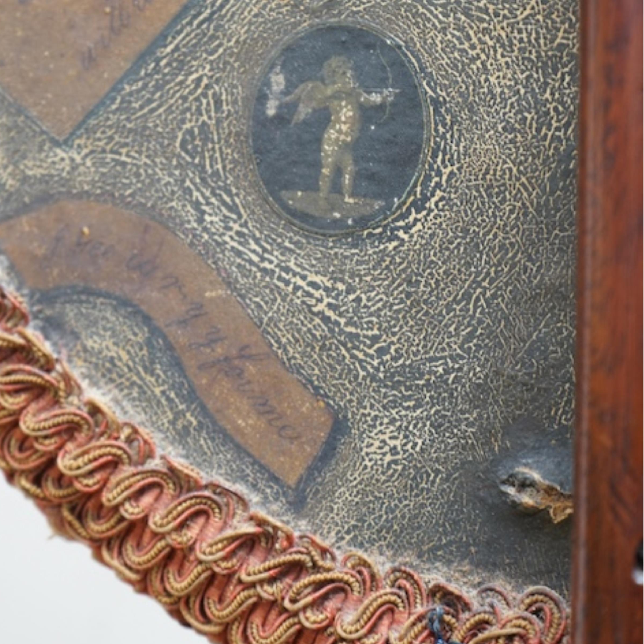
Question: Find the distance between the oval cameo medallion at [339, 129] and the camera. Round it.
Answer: approximately 32 cm

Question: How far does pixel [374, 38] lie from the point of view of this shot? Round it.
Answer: approximately 33 cm

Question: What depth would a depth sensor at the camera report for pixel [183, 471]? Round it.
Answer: approximately 32 cm

